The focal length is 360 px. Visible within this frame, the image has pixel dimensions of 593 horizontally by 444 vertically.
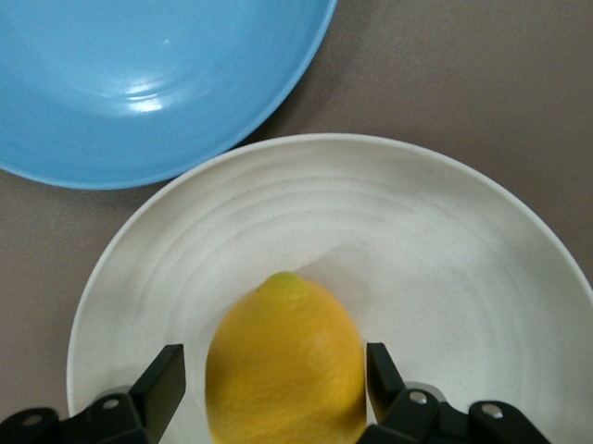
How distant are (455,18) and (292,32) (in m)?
0.071

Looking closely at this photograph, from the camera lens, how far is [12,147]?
14.5 centimetres

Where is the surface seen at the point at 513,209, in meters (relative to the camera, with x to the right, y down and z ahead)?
(0.079, -0.005, 0.131)

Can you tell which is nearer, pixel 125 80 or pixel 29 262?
pixel 125 80

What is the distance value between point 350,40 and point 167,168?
9.5 centimetres

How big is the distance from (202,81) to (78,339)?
0.120m

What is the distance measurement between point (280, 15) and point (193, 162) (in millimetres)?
69

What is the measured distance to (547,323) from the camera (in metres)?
0.144

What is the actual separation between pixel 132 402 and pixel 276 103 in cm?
11.1

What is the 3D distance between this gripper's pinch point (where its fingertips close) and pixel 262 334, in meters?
0.041

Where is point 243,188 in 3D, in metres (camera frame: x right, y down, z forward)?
(-0.023, -0.015, 0.148)

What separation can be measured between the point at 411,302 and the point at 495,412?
66 millimetres

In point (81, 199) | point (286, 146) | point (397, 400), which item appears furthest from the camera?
point (81, 199)

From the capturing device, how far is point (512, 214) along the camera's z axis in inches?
5.23

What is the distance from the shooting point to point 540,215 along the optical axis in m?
0.159

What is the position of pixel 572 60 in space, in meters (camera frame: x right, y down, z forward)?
(0.116, -0.070, 0.151)

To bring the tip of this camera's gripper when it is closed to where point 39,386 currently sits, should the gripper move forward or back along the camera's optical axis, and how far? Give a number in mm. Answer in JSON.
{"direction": "forward", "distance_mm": 32}

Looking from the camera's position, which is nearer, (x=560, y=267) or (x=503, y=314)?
(x=560, y=267)

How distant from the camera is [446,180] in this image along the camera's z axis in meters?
0.136

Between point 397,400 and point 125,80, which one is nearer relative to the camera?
point 397,400

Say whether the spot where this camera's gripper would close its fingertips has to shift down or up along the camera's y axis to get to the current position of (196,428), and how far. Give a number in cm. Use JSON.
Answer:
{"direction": "down", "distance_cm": 4.2}

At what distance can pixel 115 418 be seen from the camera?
0.100 metres

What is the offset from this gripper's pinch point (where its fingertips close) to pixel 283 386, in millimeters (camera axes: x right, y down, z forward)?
(6, -5, -45)

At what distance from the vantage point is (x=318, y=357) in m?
0.124

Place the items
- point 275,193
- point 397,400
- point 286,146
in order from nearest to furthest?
point 397,400
point 286,146
point 275,193

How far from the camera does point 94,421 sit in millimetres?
100

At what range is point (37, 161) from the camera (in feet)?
0.471
